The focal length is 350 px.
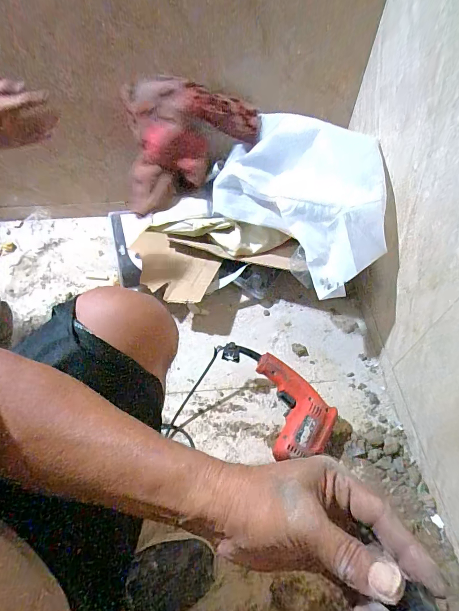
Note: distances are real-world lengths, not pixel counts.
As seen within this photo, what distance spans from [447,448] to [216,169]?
0.756 metres

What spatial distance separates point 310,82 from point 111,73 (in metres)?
0.492

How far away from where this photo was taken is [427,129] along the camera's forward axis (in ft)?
2.008

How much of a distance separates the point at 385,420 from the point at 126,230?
0.765 meters

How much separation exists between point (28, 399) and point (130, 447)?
0.300 feet

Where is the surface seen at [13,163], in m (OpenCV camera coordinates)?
(-0.540, -0.356, 0.879)

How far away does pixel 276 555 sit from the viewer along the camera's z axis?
23.6cm

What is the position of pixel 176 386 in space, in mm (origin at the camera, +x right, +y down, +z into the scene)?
(-115, 175, 759)

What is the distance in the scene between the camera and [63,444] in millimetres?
273

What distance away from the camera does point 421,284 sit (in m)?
0.629

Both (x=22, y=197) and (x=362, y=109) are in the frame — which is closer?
(x=362, y=109)

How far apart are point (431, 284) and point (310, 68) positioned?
583mm

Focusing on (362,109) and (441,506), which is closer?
(441,506)

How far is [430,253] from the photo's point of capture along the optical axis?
599 mm

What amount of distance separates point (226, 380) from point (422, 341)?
1.301 feet

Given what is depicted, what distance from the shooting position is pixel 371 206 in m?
0.645

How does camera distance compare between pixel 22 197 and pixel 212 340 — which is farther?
pixel 22 197

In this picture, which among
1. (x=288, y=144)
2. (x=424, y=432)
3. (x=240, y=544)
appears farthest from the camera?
(x=288, y=144)

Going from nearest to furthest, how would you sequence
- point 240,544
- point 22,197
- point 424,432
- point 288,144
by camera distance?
point 240,544 → point 424,432 → point 288,144 → point 22,197

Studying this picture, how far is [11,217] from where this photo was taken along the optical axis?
1028mm

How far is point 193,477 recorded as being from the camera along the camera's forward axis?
0.857 ft

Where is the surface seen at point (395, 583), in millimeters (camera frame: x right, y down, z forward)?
(94, 158, 200)

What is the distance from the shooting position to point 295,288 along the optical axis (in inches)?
33.52
